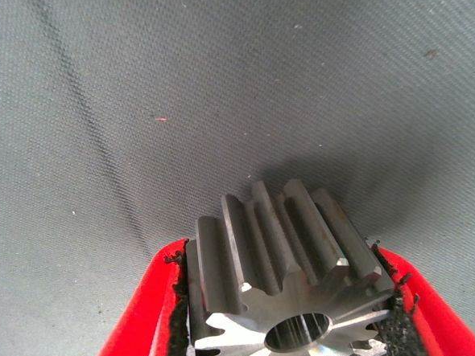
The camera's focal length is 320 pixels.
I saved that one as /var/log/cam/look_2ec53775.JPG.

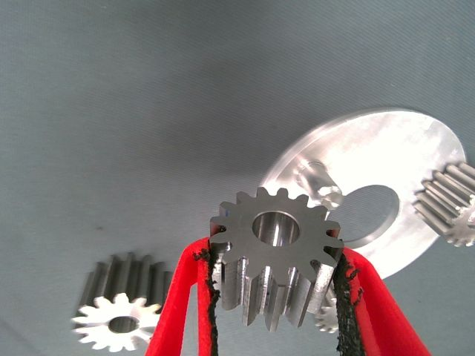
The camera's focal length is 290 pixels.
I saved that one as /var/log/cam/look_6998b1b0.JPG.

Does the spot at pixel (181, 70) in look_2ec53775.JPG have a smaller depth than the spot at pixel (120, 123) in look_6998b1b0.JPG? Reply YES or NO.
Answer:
YES
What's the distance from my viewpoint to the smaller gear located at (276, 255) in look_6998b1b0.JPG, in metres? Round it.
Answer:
roughly 0.08m
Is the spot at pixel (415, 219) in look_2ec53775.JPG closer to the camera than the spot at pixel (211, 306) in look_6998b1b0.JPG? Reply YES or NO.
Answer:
NO
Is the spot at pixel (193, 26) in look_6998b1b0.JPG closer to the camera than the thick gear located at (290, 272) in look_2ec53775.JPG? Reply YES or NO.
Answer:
NO
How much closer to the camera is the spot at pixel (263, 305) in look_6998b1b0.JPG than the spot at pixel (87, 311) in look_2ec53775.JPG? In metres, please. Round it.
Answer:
0.05m
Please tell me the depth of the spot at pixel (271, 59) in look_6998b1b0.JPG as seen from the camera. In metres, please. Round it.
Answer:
roughly 0.13m
